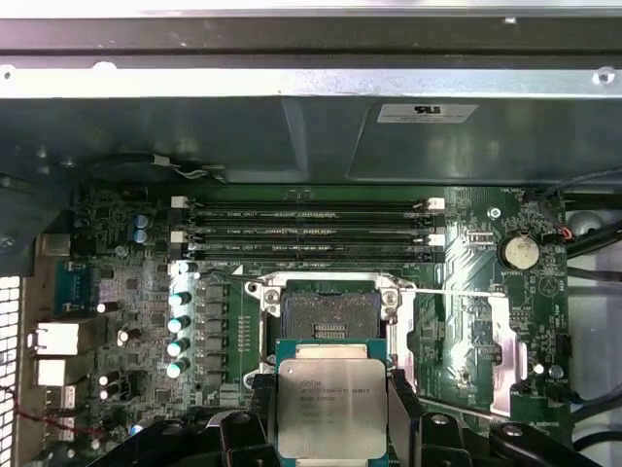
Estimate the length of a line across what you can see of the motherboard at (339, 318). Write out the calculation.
Real span ≈ 28.3 cm
Endpoints: (95, 325), (567, 312)
Apparent span = √((567 - 95)² + (325 - 312)²) = 472 px
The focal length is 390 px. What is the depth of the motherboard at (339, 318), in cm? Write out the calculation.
Depth = focal length × real span / apparent span = 390 × 28.3 / 472 = 23.4 cm
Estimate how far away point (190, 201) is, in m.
0.225
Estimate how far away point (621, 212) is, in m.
0.247
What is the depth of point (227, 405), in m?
0.230
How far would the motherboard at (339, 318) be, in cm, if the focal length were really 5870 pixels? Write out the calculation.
Depth = focal length × real span / apparent span = 5870 × 28.3 / 472 = 352.0 cm
